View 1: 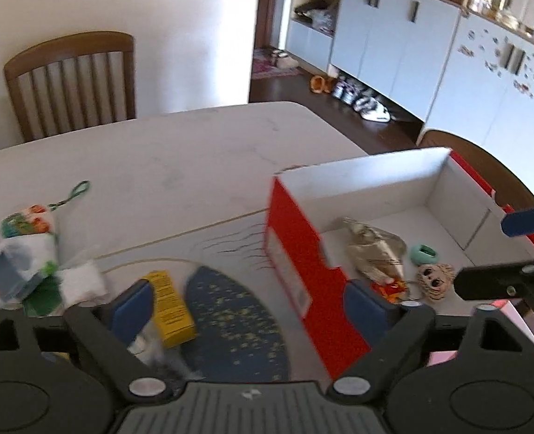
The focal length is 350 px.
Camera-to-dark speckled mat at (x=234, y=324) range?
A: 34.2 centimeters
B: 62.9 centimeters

A: 34.2 centimeters

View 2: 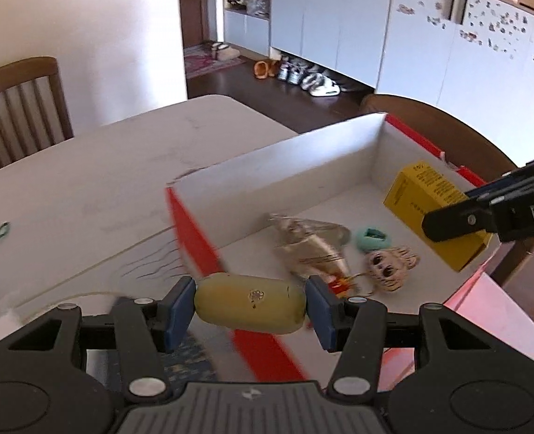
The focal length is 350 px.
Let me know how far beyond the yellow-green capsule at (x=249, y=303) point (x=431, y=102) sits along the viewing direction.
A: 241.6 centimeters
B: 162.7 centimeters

B: 162.7 centimeters

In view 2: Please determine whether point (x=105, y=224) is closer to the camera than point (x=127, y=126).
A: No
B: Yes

B: Yes

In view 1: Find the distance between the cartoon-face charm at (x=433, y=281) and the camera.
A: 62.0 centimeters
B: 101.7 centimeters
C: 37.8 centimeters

C: 37.8 centimeters

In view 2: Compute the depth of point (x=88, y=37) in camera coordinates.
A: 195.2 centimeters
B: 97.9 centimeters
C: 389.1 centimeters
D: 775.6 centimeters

B: 97.9 centimeters

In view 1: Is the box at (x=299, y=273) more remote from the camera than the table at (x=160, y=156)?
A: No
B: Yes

A: No

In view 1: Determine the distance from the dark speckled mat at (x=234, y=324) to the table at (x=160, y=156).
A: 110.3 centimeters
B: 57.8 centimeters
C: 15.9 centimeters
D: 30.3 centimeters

D: 30.3 centimeters

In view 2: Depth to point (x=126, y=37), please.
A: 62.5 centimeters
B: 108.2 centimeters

B: 108.2 centimeters

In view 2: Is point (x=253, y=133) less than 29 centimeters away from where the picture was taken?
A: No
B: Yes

A: No

